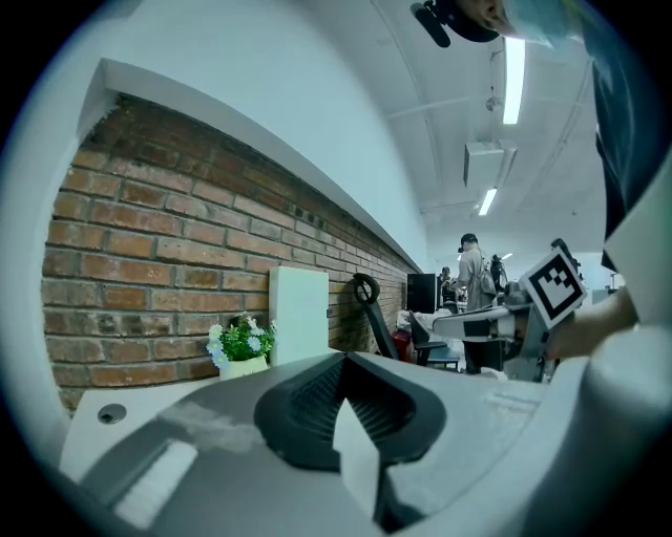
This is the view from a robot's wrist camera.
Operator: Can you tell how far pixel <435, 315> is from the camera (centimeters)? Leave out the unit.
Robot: 164.0
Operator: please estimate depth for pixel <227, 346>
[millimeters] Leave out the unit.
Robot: 283
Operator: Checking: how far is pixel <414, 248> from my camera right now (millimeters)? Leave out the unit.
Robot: 2034
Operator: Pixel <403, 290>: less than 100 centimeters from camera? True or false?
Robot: false
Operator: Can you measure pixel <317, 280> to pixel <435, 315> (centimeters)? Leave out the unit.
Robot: 165.4
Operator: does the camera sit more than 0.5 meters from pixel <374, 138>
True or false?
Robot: true
